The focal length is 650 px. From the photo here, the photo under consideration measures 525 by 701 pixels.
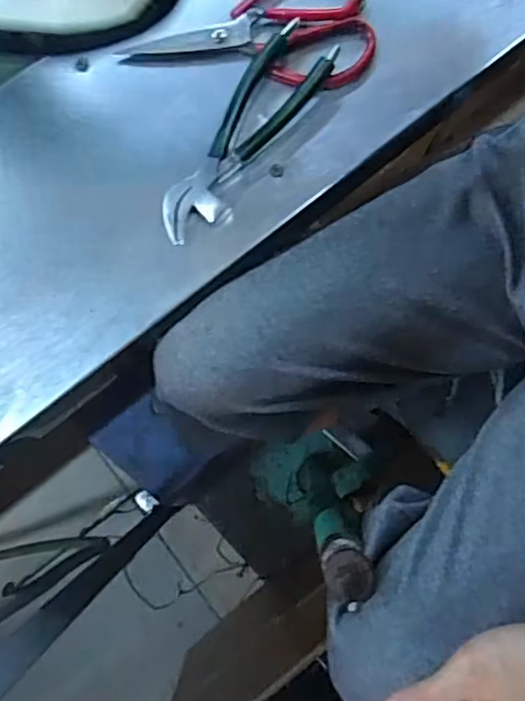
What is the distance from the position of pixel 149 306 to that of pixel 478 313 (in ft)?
0.844

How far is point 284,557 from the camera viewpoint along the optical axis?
123.9cm

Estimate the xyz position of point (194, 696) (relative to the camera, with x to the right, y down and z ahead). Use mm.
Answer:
(-88, 455, 946)

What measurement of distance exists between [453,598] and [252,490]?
0.795 m

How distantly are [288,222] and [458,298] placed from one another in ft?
0.479

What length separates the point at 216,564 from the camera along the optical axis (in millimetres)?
1249

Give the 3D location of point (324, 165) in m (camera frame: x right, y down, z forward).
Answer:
(0.050, -0.148, 0.496)

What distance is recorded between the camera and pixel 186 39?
1.630 feet

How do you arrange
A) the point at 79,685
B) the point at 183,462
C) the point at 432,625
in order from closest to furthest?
the point at 432,625 → the point at 183,462 → the point at 79,685

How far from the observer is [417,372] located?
0.539 metres

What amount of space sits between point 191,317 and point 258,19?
0.814ft

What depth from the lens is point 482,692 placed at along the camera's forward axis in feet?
1.245

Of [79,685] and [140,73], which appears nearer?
[140,73]

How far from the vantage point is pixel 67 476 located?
49.23 inches

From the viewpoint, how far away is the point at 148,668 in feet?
4.263

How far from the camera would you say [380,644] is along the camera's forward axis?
491mm

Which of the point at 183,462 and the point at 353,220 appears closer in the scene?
the point at 353,220

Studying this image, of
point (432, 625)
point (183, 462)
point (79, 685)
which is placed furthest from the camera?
point (79, 685)

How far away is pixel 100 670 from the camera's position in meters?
1.275

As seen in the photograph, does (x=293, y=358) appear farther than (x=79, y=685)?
No

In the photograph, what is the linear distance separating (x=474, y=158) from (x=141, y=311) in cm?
29.2

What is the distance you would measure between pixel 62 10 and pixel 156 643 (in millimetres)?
1192

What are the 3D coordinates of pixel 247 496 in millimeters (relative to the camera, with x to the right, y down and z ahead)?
(-24, 263, 1255)
